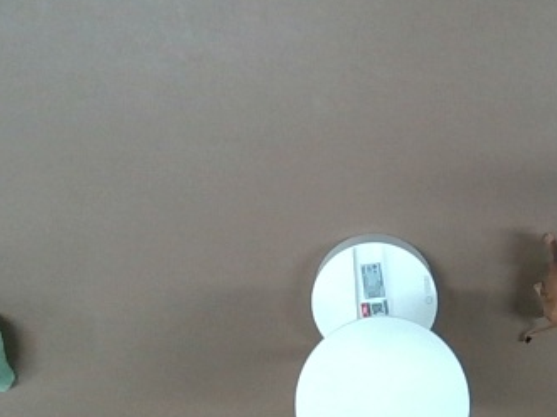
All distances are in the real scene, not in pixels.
Could you work out the distance between the spot at pixel (556, 110) and the spot at pixel (293, 194)?
That's roughly 25.7 cm.
Let me know how far beyond the spot at pixel (418, 362) the spot at pixel (293, 194) sits along the viewing direction.
The gap is 19.6 cm.
I'd like the distance from the camera to the spot at pixel (475, 143).
59.1 cm or so.
Is the distance from the camera to the spot at pixel (556, 110) greater than the distance to the spot at pixel (253, 416)?
no
